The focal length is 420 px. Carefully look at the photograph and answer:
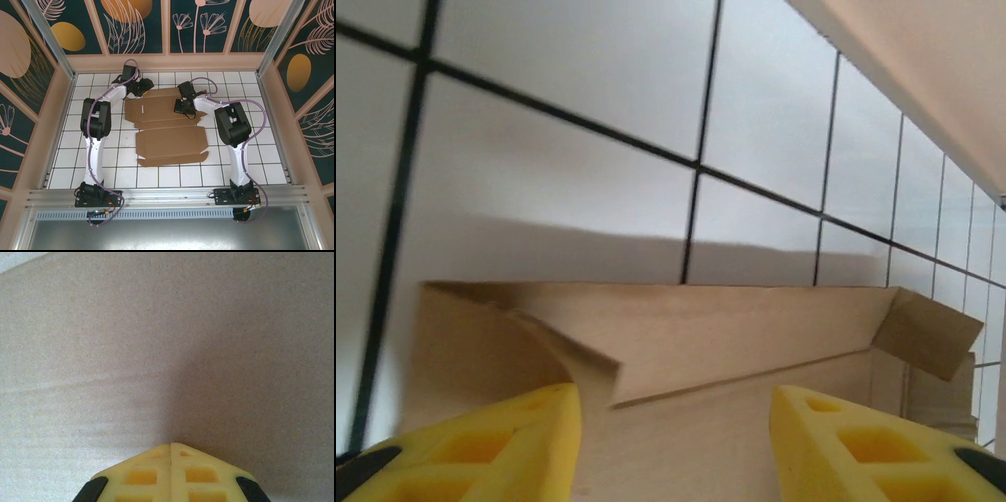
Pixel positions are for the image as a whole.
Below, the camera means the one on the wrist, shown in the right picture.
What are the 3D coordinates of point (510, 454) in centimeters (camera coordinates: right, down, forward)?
(-2.4, 3.1, 6.3)

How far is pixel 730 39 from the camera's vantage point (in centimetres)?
17.9

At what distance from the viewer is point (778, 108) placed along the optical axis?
8.05 inches

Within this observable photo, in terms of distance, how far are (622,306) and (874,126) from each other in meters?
0.23

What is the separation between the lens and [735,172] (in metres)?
0.18

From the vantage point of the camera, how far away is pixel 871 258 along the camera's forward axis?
278mm

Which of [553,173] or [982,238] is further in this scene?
[982,238]

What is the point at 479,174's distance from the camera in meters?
0.12

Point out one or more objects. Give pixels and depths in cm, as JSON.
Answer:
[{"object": "paper box", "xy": [713, 335], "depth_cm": 17.4}]

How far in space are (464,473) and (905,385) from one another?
33.1 cm

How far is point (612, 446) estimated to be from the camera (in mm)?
146

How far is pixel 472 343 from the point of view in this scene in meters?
0.11

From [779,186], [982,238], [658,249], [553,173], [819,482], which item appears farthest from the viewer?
[982,238]

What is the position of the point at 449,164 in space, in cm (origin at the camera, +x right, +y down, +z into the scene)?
(-5.9, -2.4, 11.0)

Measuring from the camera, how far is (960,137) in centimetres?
39.2

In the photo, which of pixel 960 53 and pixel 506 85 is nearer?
pixel 506 85

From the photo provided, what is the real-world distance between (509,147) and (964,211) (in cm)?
45.4

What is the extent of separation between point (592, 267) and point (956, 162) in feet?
1.32
